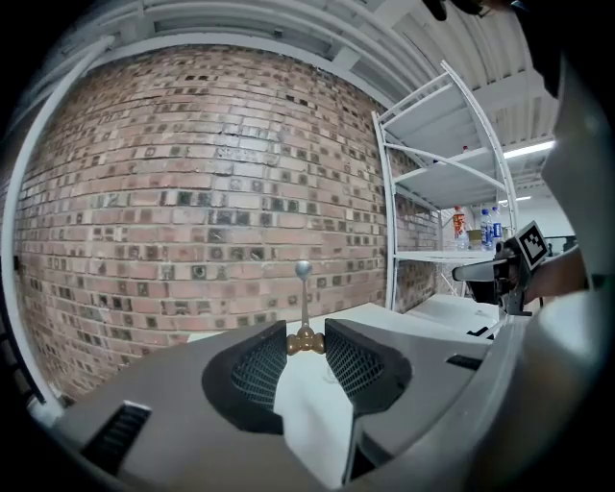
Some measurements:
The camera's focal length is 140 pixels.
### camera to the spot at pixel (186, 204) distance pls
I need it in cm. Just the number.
38.9

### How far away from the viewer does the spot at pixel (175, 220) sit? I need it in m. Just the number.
0.372

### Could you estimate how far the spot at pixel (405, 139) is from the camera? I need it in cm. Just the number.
81.9

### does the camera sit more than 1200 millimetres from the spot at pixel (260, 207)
nope

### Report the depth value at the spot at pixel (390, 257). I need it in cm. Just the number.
71.9

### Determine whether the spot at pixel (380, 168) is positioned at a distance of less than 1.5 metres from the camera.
yep

